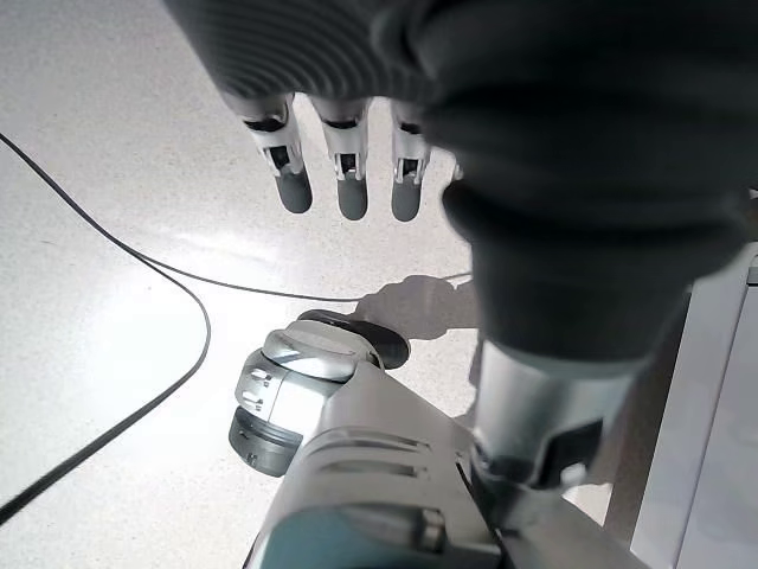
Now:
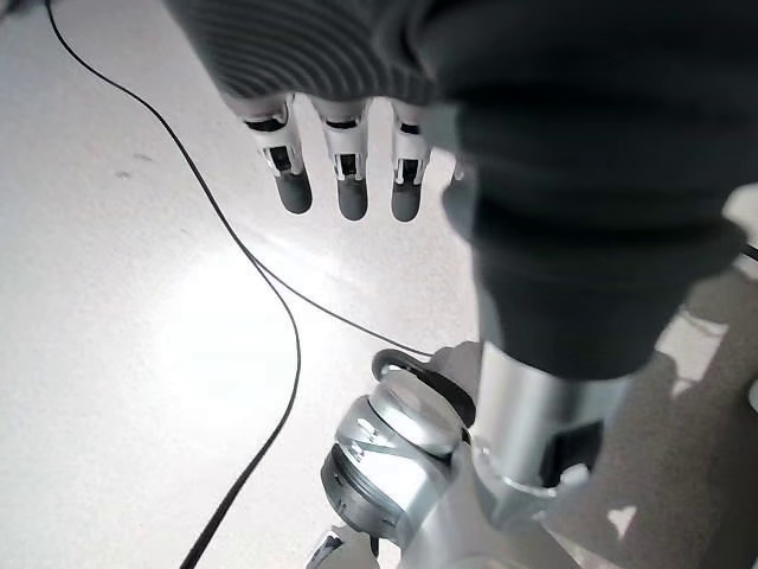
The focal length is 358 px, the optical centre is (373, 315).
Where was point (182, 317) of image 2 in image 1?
[77, 336]
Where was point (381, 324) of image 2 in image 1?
[295, 287]
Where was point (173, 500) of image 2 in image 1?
[130, 525]
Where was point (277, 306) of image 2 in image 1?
[178, 292]
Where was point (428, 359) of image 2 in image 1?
[350, 309]
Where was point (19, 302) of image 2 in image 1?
out of view
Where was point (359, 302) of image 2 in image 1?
[266, 271]
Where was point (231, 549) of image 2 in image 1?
[206, 550]
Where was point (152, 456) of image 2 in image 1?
[92, 490]
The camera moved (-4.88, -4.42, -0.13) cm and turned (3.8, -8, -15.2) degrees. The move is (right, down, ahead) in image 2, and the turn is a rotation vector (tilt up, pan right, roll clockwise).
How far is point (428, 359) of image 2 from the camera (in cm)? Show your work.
Match in image 1: (350, 309)
Lens distortion: small
Corrected for the turn = (350, 309) rotated by (-3.8, 8, 15.2) degrees = (399, 333)
Parallax in x = 399 - 428 = -29 px
Pixels from centre = 399 - 373 = 26 px
Depth = (focal length · move right - pixels from centre · move ahead) / parallax = (358 · (-4.88) - 26 · (-0.13)) / (-29) = (-1747.04 - (-3.38)) / (-29) = -1743.66 / (-29) = 60.1 cm
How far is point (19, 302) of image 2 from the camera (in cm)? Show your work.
Match in image 1: out of view, so can't triangulate
Estimated depth ≈ 71.8 cm
